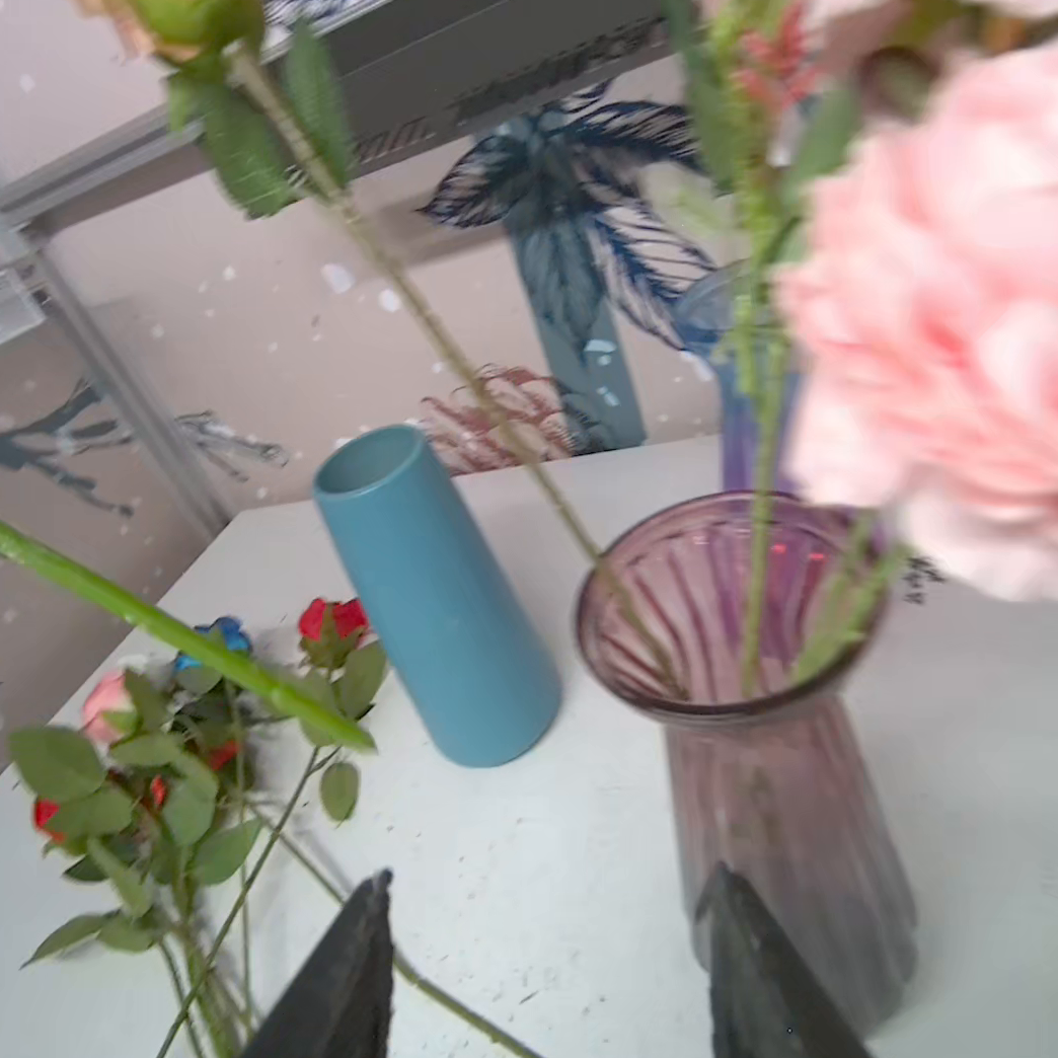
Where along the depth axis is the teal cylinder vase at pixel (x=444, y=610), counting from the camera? From the viewpoint of this photo, the teal cylinder vase at pixel (x=444, y=610) is 40.0 cm away.
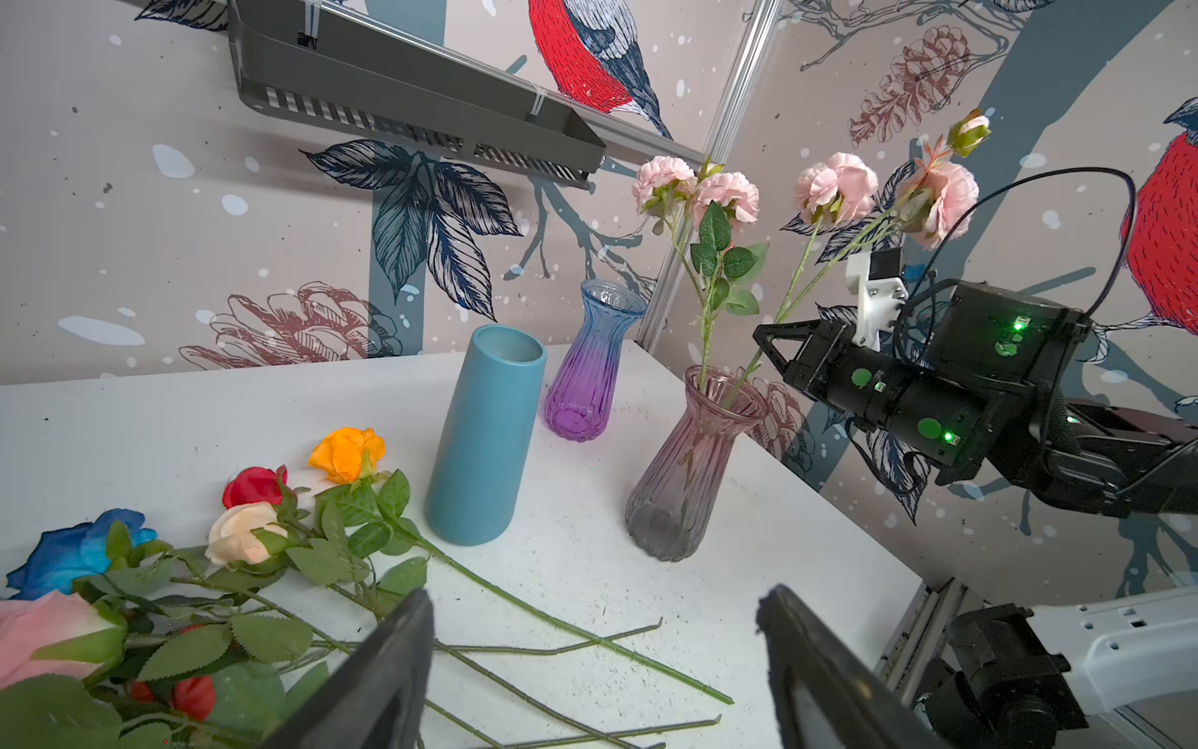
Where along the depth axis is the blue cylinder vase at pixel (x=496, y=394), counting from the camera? From the viewpoint of this photo, the blue cylinder vase at pixel (x=496, y=394) is 38.2 cm away.
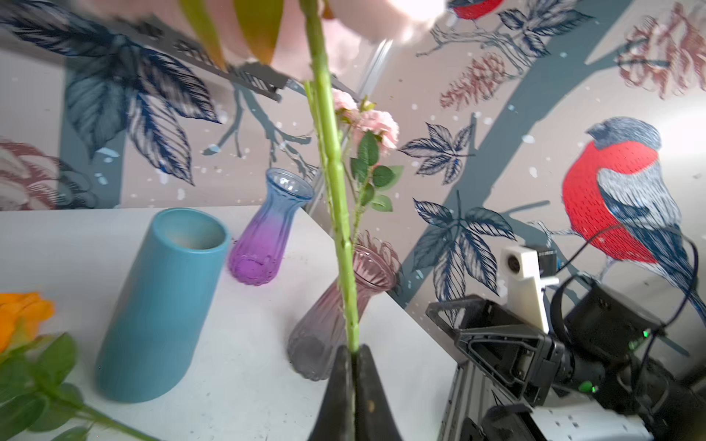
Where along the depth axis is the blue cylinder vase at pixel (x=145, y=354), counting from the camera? From the viewpoint of this photo, the blue cylinder vase at pixel (x=145, y=354) is 26.2 cm away.
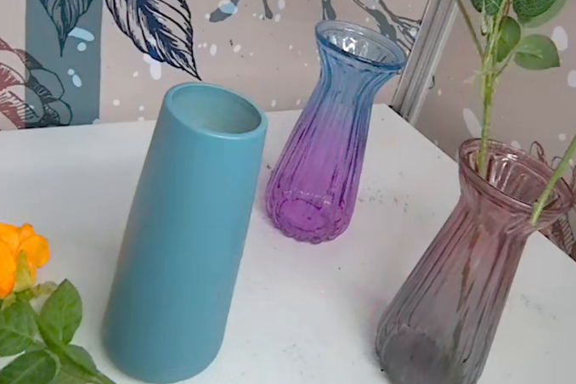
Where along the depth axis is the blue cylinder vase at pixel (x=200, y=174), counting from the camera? From the viewpoint of this photo, the blue cylinder vase at pixel (x=200, y=174) is 37.6 cm away.
